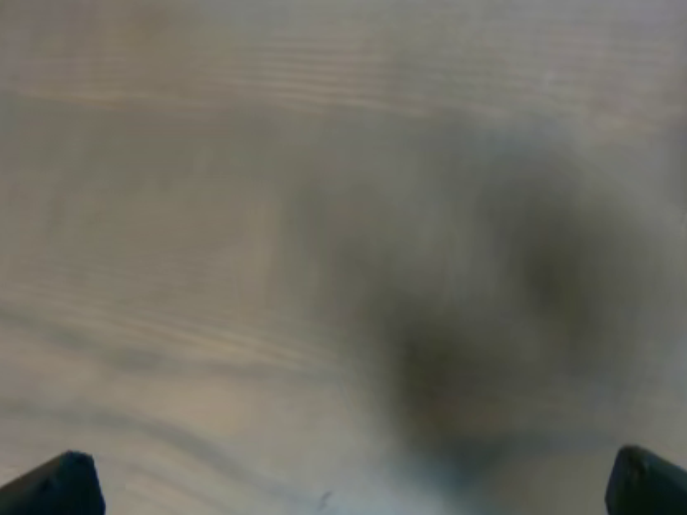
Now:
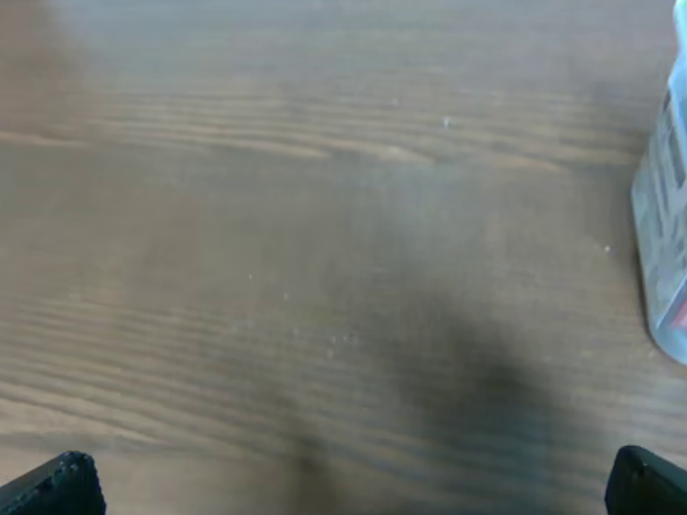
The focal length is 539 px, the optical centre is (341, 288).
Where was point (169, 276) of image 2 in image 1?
[303, 233]
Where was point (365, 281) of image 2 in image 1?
[468, 241]
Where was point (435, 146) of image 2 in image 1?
[535, 104]
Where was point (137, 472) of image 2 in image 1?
[296, 392]
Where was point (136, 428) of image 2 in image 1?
[291, 358]
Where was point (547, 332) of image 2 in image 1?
[624, 293]
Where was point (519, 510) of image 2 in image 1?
[585, 436]
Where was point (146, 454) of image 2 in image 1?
[300, 379]
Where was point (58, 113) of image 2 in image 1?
[189, 70]
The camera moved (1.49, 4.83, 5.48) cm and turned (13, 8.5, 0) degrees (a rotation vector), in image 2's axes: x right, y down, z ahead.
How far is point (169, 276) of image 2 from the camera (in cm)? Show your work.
Same point in image 1: (303, 233)
Lens distortion: small
Without the rotation = (303, 233) rotated by (-13, -8.5, 0) degrees = (221, 356)
Parallax in y = 356 - 276 = 80 px
Pixels from centre = 356 - 288 = 68 px
Depth = (focal length · move down - pixels from centre · move ahead) / parallax = (539 · 4.83 - 68 · 5.48) / 80 = (2603.37 - 372.64) / 80 = 2230.73 / 80 = 27.9 cm
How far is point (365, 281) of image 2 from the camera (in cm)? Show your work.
Same point in image 1: (468, 241)
Lens distortion: small
Without the rotation = (468, 241) rotated by (-13, -8.5, 0) degrees = (386, 364)
Parallax in y = 364 - 281 = 83 px
Pixels from centre = 364 - 288 = 76 px
Depth = (focal length · move down - pixels from centre · move ahead) / parallax = (539 · 4.83 - 76 · 5.48) / 83 = (2603.37 - 416.48) / 83 = 2186.89 / 83 = 26.3 cm
